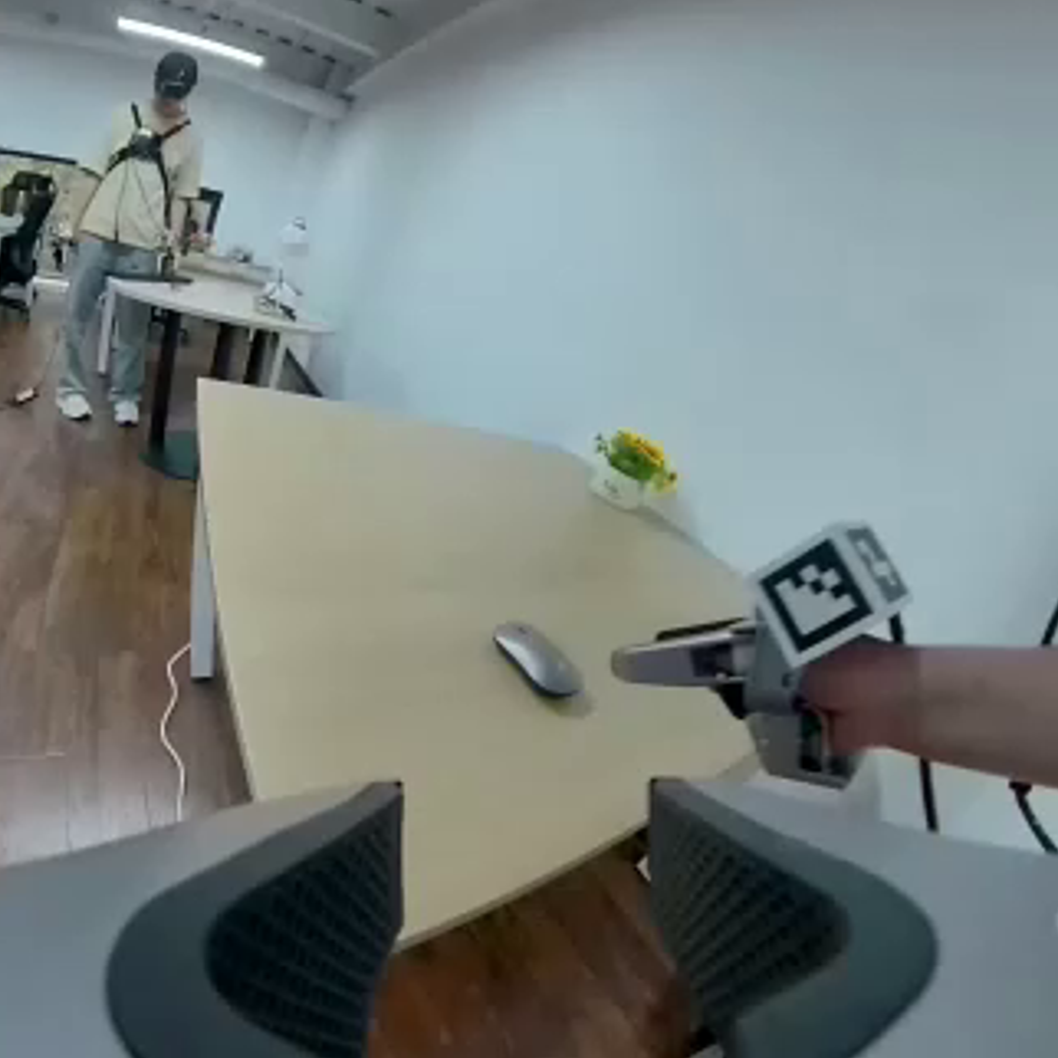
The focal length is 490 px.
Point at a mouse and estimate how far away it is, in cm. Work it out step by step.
Location: (520, 642)
Edges: (501, 625), (571, 694)
Size in pixels = sqrt((571 - 501)^2 + (694 - 625)^2) = 98 px
Real size ≈ 9.9 cm
Depth = focal length * real size / size in pixels = 490 * 9.9 / 98 = 49.5 cm
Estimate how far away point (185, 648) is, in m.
1.188
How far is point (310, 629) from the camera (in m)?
0.421
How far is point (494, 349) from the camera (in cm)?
179.7
